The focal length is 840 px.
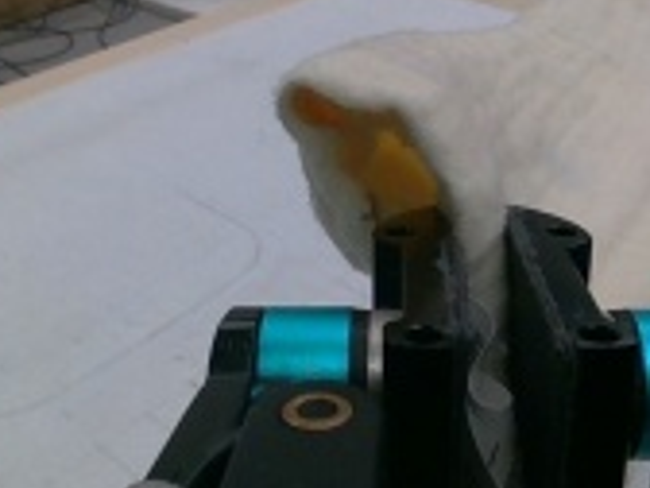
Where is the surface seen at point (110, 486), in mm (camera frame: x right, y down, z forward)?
(-68, 77, 274)

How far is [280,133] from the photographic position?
0.470m

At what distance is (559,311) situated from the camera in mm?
87

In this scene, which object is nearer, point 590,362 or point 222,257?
point 590,362

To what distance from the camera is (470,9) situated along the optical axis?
627 mm

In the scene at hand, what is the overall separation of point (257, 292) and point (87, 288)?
7.2 centimetres

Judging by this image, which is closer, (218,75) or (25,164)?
(25,164)

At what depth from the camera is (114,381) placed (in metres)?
0.314

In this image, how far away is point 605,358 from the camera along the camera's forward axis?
0.079 meters

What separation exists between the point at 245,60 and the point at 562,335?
19.62 inches

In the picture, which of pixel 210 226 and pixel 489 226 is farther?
pixel 210 226

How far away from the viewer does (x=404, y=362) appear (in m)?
0.081

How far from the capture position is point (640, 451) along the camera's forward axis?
8.4cm

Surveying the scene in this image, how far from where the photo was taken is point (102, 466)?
282 mm

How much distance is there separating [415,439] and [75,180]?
1.252 feet

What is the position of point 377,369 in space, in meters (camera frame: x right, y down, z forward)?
(0.005, 0.013, 0.085)

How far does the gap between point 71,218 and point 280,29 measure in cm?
25.6
